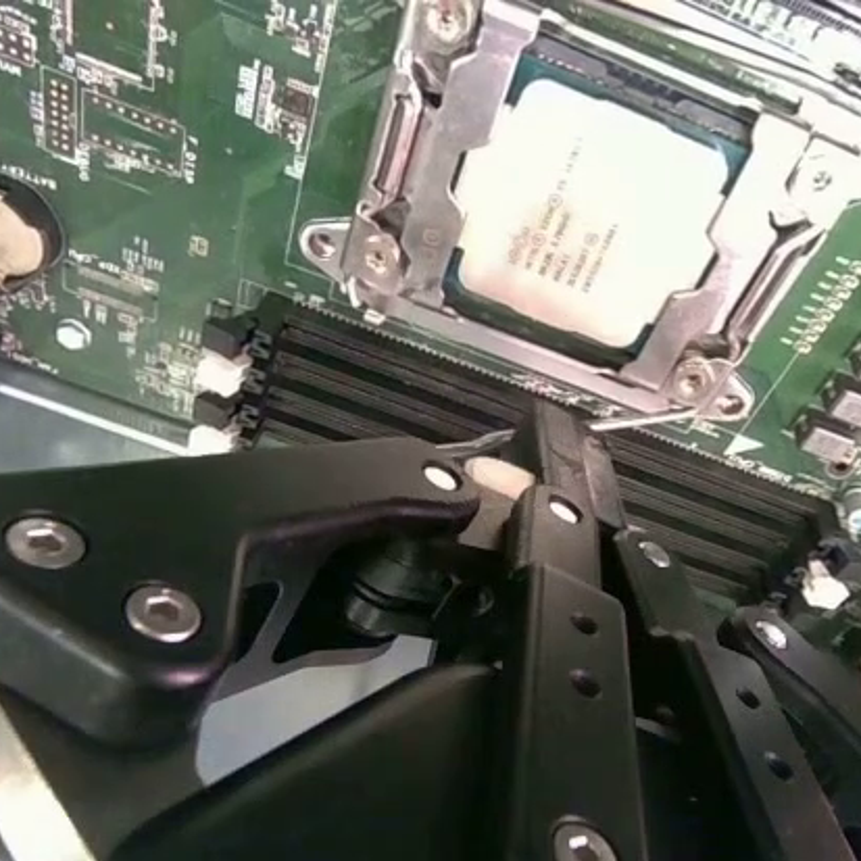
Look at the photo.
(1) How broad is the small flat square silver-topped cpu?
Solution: 4.9 cm.
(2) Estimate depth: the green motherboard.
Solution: 16.1 cm.
